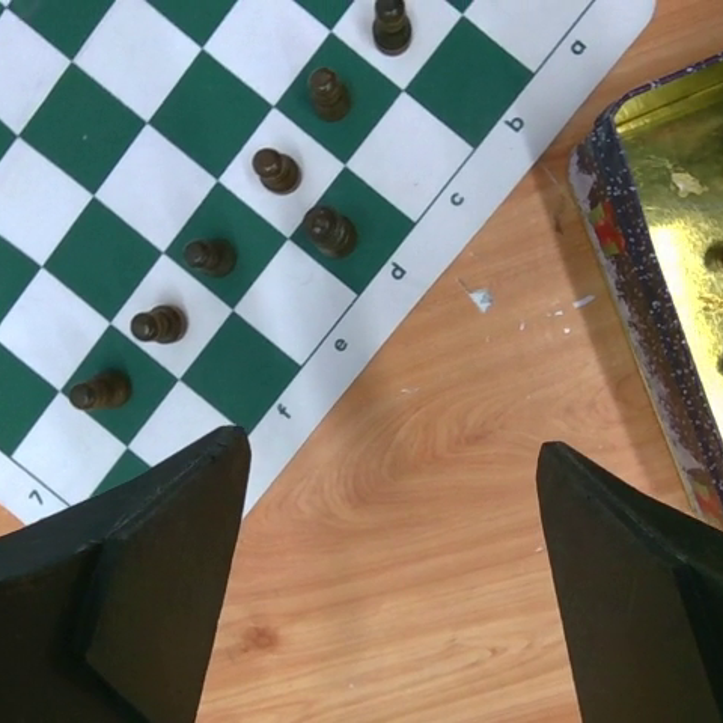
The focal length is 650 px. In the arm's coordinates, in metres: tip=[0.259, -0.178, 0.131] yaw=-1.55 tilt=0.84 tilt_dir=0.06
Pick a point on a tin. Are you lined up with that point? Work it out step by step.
Tin: at (646, 318)
Spot straight below the gripper: (405, 403)
Offset right in the image ≈ 0.087 m
Offset up in the image ≈ 0.034 m
Image right, in the arm's axes = (cos(yaw), sin(yaw)) = (cos(-1.55), sin(-1.55)) = (0.021, -1.000)
Image up, in the arm's axes = (-sin(yaw), cos(yaw)) = (1.000, 0.021)
Move = offset right × image right + offset up × image up = 0.087 × (0.021, -1.000) + 0.034 × (1.000, 0.021) = (0.036, -0.086) m
Goal = tip + move = (0.259, -0.178) + (0.036, -0.086) = (0.295, -0.264) m
Distance to move = √(0.036² + (-0.086)²) = 0.093 m
Lined up (within 0.02 m)? 0.093 ≥ 0.02, so no
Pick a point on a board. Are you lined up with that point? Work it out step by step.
Board: at (44, 196)
Spot straight below the gripper: (405, 403)
Offset right in the image ≈ -0.149 m
Offset up in the image ≈ 0.082 m
Image right, in the arm's axes = (cos(yaw), sin(yaw)) = (cos(-1.55), sin(-1.55)) = (0.021, -1.000)
Image up, in the arm's axes = (-sin(yaw), cos(yaw)) = (1.000, 0.021)
Move = offset right × image right + offset up × image up = -0.149 × (0.021, -1.000) + 0.082 × (1.000, 0.021) = (0.079, 0.151) m
Goal = tip + move = (0.259, -0.178) + (0.079, 0.151) = (0.338, -0.027) m
Distance to move = √(0.079² + 0.151²) = 0.170 m
Lined up (within 0.02 m)? 0.170 ≥ 0.02, so no
